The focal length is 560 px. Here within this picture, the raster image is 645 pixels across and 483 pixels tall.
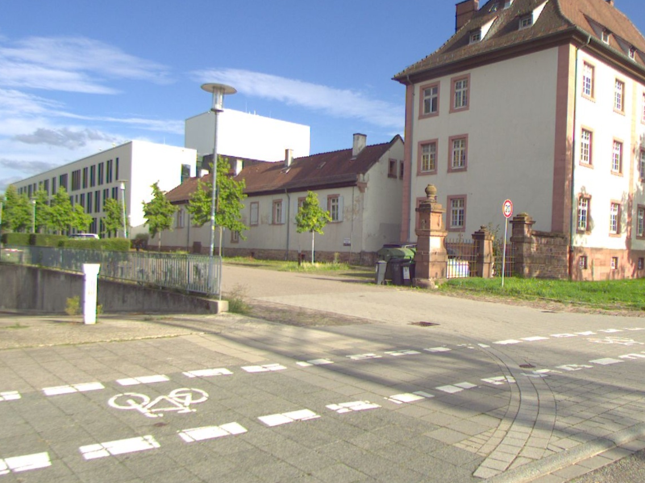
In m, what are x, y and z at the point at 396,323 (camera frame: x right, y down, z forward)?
(1.42, 1.51, 10.59)

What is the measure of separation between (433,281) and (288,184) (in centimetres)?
2640

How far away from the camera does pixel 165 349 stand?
749 centimetres

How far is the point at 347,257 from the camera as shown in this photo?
3882 centimetres

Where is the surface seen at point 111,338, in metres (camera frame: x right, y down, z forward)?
(-2.90, 1.29, 7.94)

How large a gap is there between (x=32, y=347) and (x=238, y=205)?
37.3m

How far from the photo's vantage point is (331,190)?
133ft

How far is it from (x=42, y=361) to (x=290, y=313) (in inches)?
227

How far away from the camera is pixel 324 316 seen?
11.5 meters

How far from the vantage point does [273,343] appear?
8184mm

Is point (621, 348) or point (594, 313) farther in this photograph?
point (594, 313)

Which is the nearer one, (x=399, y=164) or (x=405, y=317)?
(x=405, y=317)

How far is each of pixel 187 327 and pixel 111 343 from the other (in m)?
1.72

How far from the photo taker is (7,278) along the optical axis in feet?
88.0

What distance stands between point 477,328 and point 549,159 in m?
19.9

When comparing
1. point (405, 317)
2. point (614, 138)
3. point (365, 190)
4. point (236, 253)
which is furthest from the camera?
point (236, 253)

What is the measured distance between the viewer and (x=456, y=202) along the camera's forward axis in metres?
32.4

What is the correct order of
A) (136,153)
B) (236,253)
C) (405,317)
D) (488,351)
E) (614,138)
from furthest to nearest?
(136,153), (236,253), (614,138), (405,317), (488,351)

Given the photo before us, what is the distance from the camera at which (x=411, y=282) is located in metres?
20.9

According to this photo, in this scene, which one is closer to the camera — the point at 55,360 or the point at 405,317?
the point at 55,360

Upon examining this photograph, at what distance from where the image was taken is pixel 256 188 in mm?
48439

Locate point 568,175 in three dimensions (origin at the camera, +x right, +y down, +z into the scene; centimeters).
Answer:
(1184, -306, 2659)

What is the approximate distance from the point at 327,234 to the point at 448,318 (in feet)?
96.7
